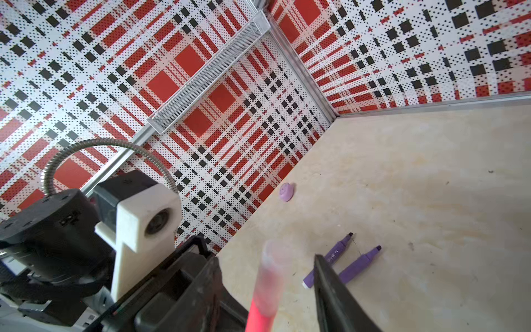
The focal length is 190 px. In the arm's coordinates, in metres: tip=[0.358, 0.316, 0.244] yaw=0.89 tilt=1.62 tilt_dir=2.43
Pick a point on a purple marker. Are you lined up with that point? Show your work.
Purple marker: pixel (338, 249)
Spot straight below the gripper: (268, 269)
Gap right in the picture ≈ -0.016 m, ignoring height (the point only appears right of the landing spot because of the viewpoint)
Gap up in the picture ≈ 0.183 m
Picture right, in the arm's axes = (cos(yaw), sin(yaw)) = (cos(0.89), sin(0.89)) = (0.629, 0.777)
Picture up, in the arm's axes = (-sin(yaw), cos(yaw)) = (-0.777, 0.629)
Move = gap right × picture right + gap up × picture up = -0.016 × (0.629, 0.777) + 0.183 × (-0.777, 0.629) = (-0.152, 0.103) m
New position = tip + move = (0.358, 0.316) + (-0.152, 0.103) = (0.206, 0.419) m
Distance to move = √((-0.152)² + 0.103²) = 0.184 m
Lined up (within 0.02 m)? 0.184 ≥ 0.02, so no
